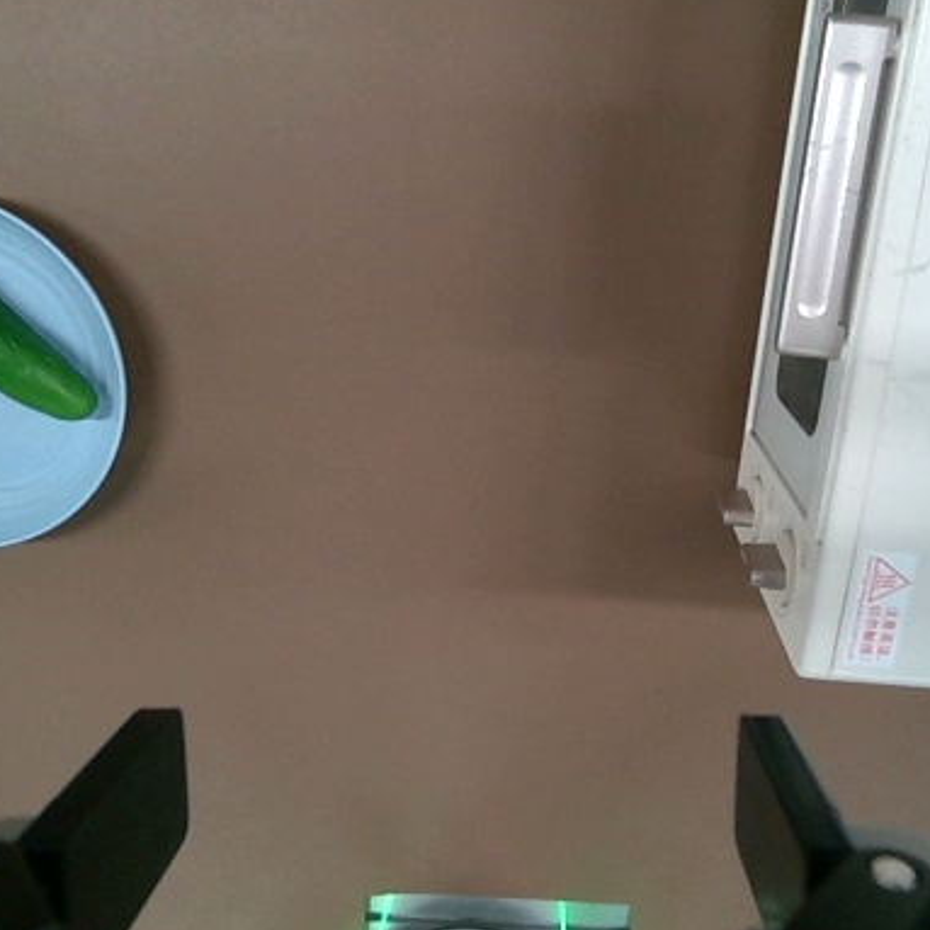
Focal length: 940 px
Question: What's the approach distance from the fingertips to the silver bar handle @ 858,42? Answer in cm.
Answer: roughly 22.2 centimeters

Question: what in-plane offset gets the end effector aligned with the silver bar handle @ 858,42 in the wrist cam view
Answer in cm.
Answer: 13.0 centimeters right, 16.0 centimeters up

